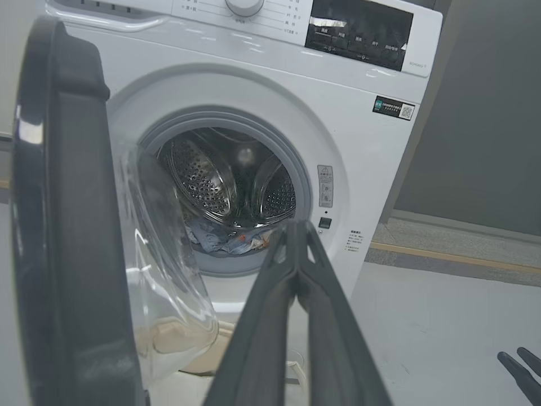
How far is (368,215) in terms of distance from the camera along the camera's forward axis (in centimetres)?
48.6

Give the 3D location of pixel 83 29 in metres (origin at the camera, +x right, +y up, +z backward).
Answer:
(-0.254, 0.237, -0.391)

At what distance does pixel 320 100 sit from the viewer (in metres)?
0.404

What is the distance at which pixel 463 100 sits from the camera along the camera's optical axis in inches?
47.85

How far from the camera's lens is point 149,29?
0.382 meters

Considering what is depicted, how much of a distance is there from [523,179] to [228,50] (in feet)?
5.787

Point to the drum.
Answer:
[210, 174]

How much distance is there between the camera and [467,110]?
1234 millimetres

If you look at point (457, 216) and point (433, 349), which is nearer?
point (433, 349)

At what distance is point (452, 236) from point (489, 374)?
0.744 m

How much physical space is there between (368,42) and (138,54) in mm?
319

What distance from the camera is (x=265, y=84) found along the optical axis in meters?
0.411

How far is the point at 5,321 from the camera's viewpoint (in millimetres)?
796

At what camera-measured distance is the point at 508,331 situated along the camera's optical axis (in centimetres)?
93.6

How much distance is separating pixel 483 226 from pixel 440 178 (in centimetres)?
44.2

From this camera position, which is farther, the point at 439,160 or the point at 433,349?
the point at 439,160

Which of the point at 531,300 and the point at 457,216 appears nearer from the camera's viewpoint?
the point at 531,300

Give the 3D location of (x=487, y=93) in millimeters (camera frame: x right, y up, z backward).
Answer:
(1049, 531, -1189)
